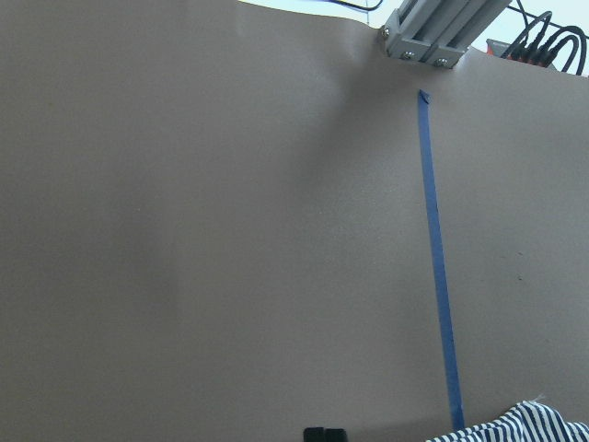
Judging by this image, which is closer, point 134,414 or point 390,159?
point 134,414

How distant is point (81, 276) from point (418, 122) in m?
0.28

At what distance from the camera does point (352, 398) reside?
0.28 m

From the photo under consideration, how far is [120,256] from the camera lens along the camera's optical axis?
26.5 cm

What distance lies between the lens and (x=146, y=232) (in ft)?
0.90

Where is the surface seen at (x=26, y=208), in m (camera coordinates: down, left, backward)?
(-0.009, 0.163, -0.259)

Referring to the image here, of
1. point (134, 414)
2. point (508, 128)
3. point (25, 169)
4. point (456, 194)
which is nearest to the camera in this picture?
point (134, 414)

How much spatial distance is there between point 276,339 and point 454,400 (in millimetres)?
132

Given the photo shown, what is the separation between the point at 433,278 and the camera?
320 millimetres

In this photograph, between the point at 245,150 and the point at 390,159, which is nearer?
the point at 245,150

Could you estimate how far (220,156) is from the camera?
30.3cm

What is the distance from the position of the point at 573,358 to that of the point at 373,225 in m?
0.19

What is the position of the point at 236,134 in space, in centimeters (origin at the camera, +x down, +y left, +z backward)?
(-6.4, 4.2, -31.2)

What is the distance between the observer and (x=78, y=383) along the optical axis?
239 mm

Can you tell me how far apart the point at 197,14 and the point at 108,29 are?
0.222 feet

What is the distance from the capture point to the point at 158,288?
265mm

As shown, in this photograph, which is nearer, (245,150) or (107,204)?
(107,204)

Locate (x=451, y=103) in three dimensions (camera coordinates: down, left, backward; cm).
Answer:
(-10.6, -13.8, -37.7)

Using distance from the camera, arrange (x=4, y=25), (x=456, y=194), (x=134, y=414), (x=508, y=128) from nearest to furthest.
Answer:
(x=134, y=414) < (x=4, y=25) < (x=456, y=194) < (x=508, y=128)

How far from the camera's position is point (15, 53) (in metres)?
0.28

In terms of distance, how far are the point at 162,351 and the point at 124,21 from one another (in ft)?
0.77

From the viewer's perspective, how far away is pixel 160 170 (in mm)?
288

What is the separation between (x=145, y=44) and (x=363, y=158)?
182 mm
